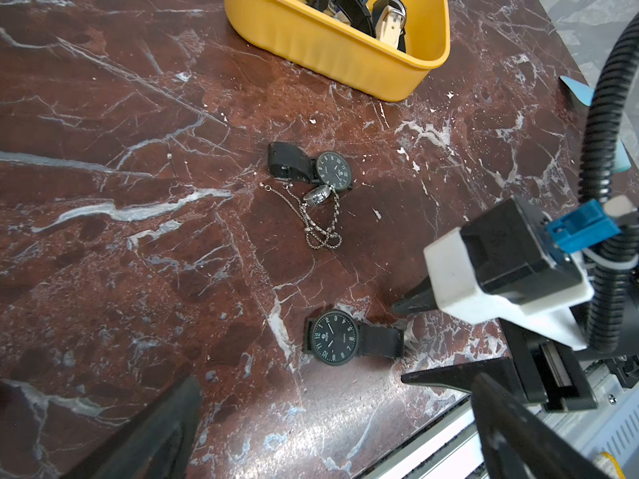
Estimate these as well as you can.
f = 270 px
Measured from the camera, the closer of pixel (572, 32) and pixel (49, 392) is pixel (49, 392).
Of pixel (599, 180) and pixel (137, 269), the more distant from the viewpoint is pixel (137, 269).
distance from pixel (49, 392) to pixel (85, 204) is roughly 0.114 m
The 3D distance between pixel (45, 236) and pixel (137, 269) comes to 0.058 m.
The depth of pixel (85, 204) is 0.204 m.
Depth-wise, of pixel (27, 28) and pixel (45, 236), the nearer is pixel (45, 236).
